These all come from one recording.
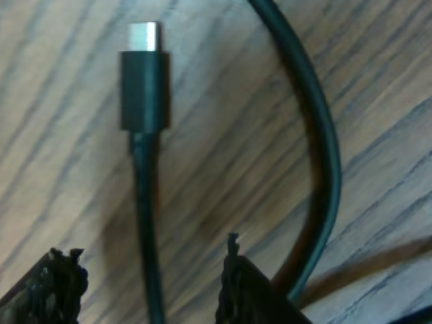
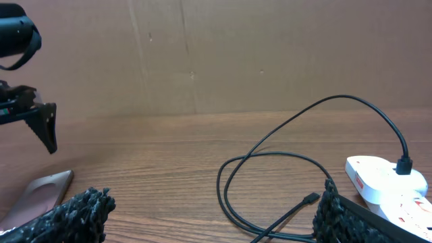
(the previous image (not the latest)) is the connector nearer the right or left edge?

Left.

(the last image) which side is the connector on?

Right.

